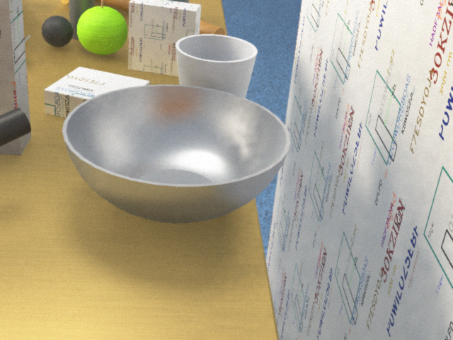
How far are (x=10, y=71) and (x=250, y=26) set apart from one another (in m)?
3.019

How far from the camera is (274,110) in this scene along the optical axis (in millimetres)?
2583

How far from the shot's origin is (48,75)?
30.76 inches

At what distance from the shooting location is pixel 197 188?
467mm

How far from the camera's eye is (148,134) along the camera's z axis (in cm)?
61.7

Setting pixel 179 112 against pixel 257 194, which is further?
pixel 179 112

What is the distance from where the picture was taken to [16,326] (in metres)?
0.422

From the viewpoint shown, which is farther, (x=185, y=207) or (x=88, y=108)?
(x=88, y=108)

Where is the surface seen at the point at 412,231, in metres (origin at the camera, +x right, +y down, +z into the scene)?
(0.166, 0.055, 0.592)

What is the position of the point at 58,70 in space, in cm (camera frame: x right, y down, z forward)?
(-20.2, -11.9, 79.7)

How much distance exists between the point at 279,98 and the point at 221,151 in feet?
6.917

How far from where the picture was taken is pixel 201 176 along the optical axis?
0.597m

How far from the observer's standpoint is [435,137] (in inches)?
21.63

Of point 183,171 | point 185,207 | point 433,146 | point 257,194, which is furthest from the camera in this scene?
point 183,171

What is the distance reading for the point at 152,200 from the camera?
0.474 m

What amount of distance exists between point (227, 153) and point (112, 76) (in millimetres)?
190

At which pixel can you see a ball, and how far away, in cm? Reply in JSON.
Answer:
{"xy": [57, 31], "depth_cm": 84.1}

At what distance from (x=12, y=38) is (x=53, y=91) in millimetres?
123
